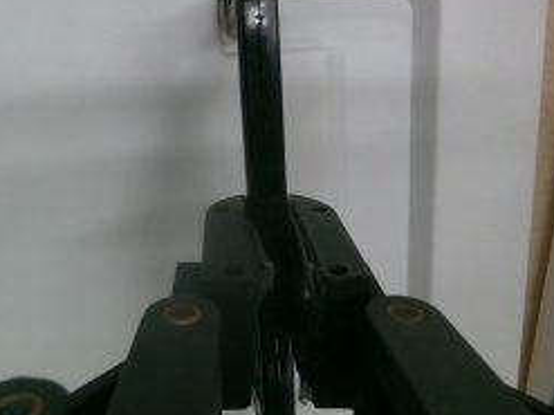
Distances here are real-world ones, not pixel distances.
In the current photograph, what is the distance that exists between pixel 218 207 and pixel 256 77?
0.034 metres

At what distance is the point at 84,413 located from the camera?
60 mm

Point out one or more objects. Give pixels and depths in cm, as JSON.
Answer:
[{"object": "lid", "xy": [57, 140], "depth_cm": 13.3}, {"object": "thin black handle", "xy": [256, 106], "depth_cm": 8.9}]

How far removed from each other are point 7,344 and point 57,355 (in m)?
0.016

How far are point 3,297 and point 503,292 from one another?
0.550ft

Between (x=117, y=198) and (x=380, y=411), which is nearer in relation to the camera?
(x=380, y=411)

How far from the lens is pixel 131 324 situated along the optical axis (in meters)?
0.153

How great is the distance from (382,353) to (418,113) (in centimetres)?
10.1

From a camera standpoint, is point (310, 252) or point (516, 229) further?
point (516, 229)

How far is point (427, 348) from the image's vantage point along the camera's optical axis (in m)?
0.068

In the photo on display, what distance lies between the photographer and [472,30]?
15.0cm

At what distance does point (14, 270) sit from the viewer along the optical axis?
0.139 m

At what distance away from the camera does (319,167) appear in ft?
0.495

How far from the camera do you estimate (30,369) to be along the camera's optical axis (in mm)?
148

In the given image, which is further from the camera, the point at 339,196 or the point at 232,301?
the point at 339,196

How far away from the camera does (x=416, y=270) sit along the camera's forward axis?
0.166 m

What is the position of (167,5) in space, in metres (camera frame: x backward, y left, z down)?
(-0.133, 0.031, -0.057)

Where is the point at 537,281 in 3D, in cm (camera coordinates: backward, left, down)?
(-18.6, -9.2, 2.6)
